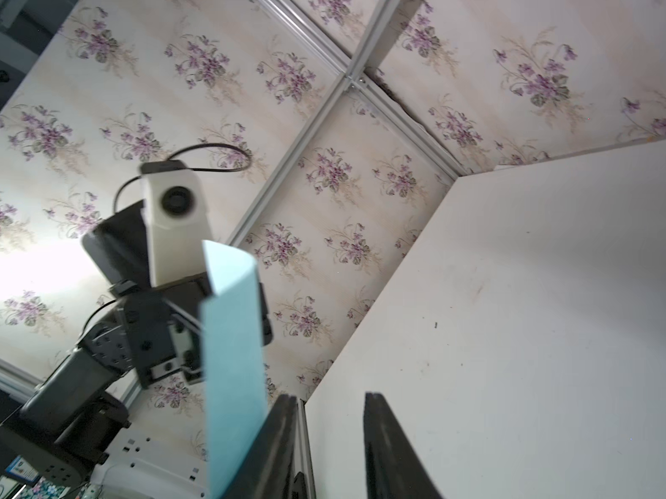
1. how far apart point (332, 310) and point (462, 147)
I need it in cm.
Looks like 52.1cm.
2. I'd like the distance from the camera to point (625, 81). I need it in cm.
That's 37.6cm.
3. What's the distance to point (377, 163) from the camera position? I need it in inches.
The camera is 30.6in from point (377, 163).
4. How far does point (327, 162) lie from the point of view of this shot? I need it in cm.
The camera is 75.2cm from point (327, 162).
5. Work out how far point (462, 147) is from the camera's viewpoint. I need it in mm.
Approximately 720mm.
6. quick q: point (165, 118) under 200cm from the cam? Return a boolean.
true
